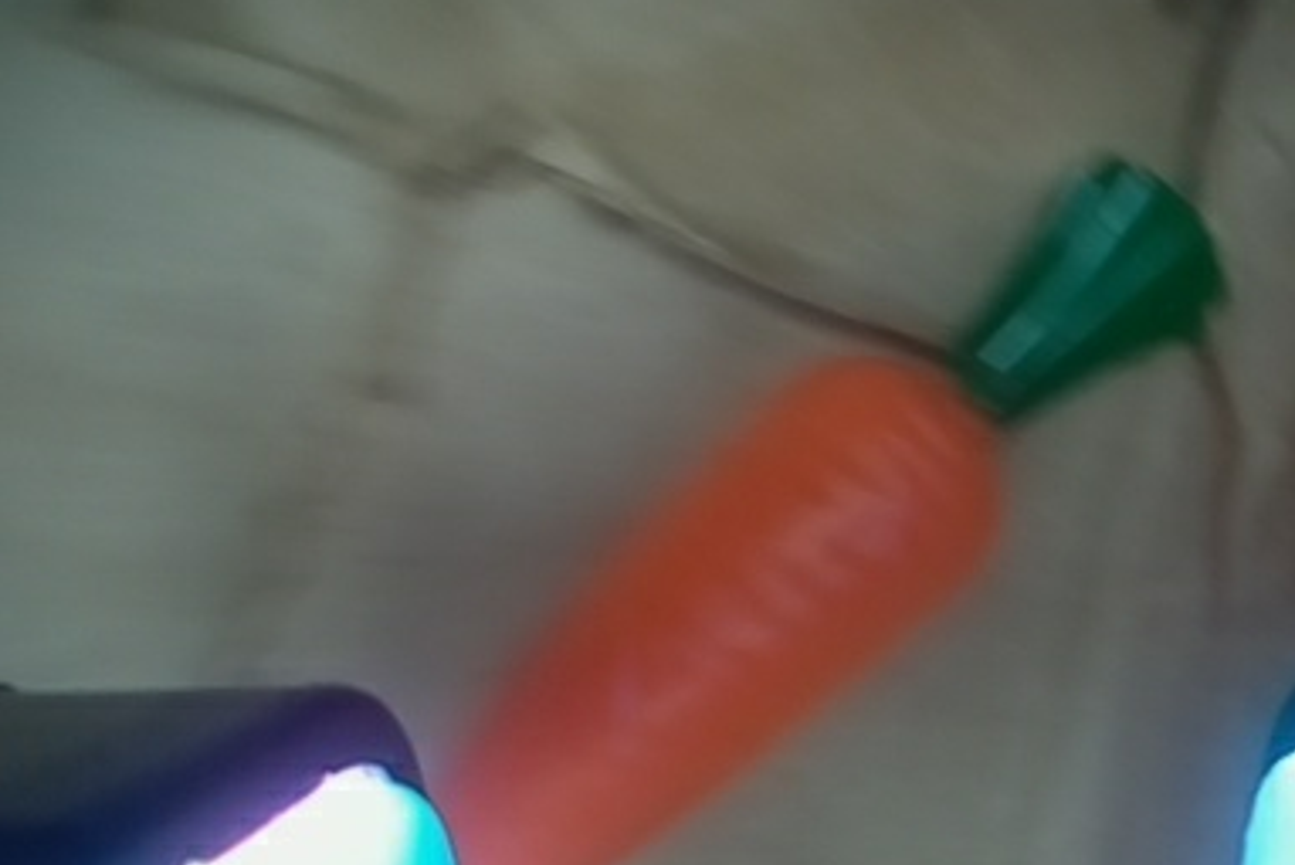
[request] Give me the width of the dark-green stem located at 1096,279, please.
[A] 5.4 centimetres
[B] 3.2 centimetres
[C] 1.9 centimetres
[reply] C
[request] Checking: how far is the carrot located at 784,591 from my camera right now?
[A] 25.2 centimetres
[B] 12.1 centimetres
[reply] B
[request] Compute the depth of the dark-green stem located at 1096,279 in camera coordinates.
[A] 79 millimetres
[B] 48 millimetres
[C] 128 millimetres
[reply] C
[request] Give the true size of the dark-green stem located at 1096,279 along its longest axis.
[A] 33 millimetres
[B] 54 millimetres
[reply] A
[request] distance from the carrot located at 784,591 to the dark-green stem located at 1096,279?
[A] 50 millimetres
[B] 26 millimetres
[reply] A
